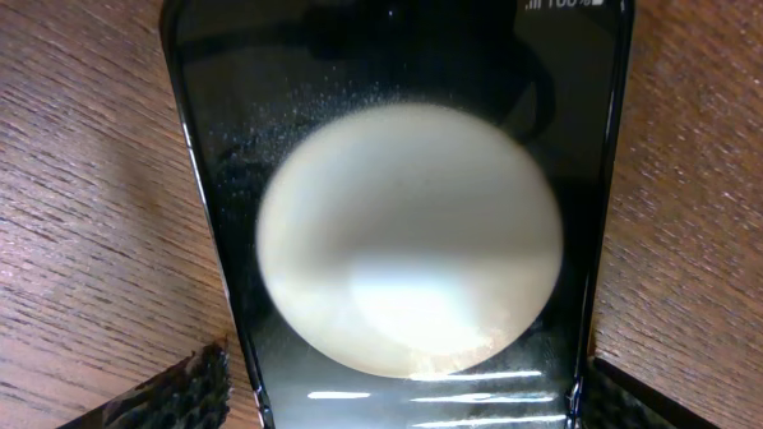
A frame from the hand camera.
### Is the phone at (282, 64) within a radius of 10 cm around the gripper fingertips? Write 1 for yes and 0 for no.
1

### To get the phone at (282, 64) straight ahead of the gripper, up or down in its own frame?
up

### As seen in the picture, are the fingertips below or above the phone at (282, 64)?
below

